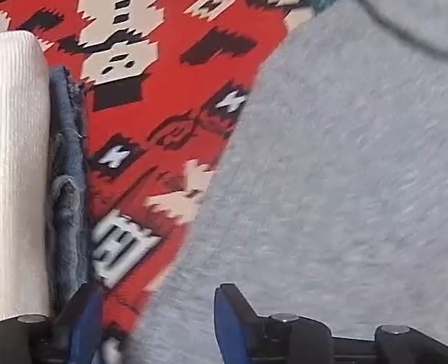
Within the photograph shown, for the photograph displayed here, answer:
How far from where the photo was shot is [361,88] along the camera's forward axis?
0.818 ft

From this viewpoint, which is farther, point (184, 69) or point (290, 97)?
point (184, 69)

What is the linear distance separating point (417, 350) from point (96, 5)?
32.8 cm

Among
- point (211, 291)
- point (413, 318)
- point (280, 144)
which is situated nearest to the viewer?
point (413, 318)

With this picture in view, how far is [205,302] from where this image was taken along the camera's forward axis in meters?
0.20

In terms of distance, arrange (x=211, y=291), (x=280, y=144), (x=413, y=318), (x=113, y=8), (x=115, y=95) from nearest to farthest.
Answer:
(x=413, y=318), (x=211, y=291), (x=280, y=144), (x=115, y=95), (x=113, y=8)

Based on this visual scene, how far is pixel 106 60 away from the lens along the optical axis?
30.7 centimetres

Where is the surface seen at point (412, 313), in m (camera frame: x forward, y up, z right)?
(0.185, -0.051, 0.075)

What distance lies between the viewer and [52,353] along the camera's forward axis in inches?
3.71

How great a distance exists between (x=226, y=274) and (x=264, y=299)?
20mm

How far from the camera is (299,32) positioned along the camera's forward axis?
275 mm

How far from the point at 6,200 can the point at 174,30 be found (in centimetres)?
18.2

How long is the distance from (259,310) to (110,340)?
0.211 ft

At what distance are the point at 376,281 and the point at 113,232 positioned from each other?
12.3 cm

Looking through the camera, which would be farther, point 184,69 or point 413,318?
point 184,69

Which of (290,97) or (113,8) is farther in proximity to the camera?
(113,8)

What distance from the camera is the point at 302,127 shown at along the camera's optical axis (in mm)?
243

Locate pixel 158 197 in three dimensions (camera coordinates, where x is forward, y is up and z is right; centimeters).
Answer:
(24.3, -0.7, -3.1)

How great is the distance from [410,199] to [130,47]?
0.20 metres

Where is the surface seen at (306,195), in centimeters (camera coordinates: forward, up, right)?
(22.4, -0.6, 3.7)

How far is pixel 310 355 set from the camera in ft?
0.30

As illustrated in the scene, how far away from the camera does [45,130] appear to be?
0.715 feet

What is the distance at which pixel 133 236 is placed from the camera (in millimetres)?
233
